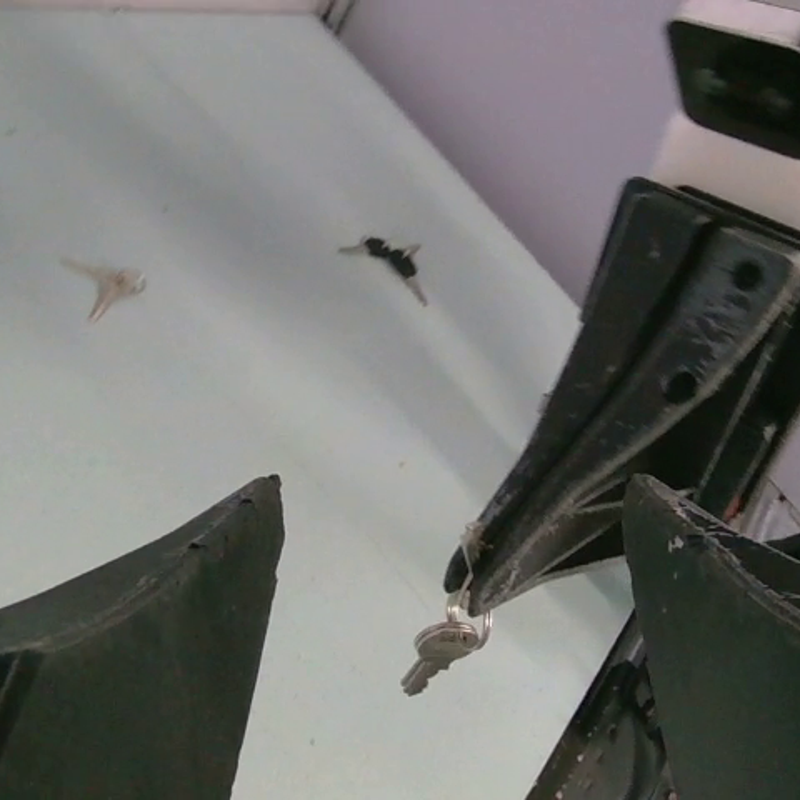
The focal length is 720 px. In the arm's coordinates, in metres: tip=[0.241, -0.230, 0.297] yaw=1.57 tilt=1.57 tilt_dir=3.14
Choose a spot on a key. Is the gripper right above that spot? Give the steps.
Key: pixel (445, 640)
Spot straight below the gripper: (131, 778)
Offset right in the picture ≈ 0.036 m
Offset up in the picture ≈ -0.003 m
Picture right, in the arm's axes = (cos(yaw), sin(yaw)) = (cos(1.57), sin(1.57)) = (0.001, 1.000)
Picture up, in the arm's axes = (-sin(yaw), cos(yaw)) = (-1.000, 0.001)
Move = offset right · picture right + offset up · picture up = 0.036 · (0.001, 1.000) + (-0.003) · (-1.000, 0.001) = (0.003, 0.036) m
Target = tip + move = (0.241, -0.230) + (0.003, 0.036) = (0.244, -0.194) m
Distance to move = √(0.003² + 0.036²) = 0.036 m
Lined up (within 0.02 m)? 0.036 ≥ 0.02, so no
